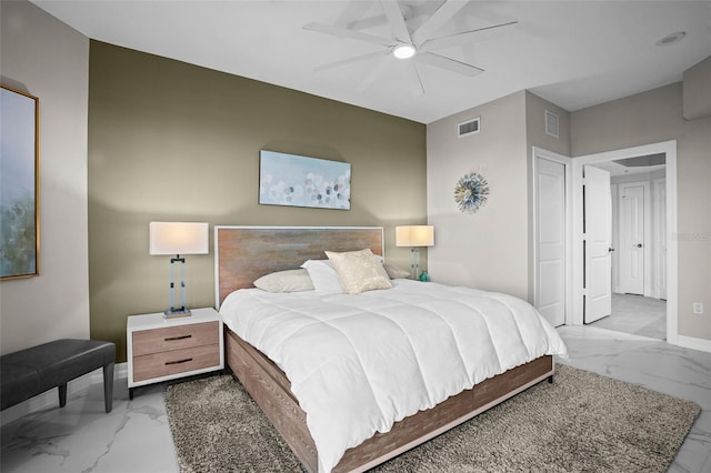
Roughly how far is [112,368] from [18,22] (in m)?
2.45

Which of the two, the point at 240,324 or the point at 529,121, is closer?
the point at 240,324

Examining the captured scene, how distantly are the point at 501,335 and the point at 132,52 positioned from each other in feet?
12.5

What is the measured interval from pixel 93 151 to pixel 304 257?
2.13m

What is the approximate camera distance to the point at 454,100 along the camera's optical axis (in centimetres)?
431

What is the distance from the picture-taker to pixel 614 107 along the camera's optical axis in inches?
169

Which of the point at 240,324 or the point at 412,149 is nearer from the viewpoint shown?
the point at 240,324

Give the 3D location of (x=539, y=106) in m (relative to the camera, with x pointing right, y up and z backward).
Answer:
(2.23, 1.59, -4.19)

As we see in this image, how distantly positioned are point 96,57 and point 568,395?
4622mm

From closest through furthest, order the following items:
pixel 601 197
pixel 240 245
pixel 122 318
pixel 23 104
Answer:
1. pixel 23 104
2. pixel 122 318
3. pixel 240 245
4. pixel 601 197

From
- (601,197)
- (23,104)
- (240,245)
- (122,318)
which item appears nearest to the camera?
(23,104)

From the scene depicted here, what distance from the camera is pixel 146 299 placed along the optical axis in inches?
121

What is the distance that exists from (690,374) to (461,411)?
7.87 feet

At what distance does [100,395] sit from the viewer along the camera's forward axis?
8.64ft

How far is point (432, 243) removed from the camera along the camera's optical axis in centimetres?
469

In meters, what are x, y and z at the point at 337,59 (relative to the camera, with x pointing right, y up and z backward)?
(-0.17, 1.68, -3.26)

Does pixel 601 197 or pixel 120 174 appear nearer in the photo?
pixel 120 174

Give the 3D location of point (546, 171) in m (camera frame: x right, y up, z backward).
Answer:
(2.40, 0.82, -4.35)

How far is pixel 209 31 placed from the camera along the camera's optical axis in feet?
9.21

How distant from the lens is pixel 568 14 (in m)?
2.62

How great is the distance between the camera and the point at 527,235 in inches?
157

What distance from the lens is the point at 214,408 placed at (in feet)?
7.91

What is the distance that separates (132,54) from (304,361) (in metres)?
3.12
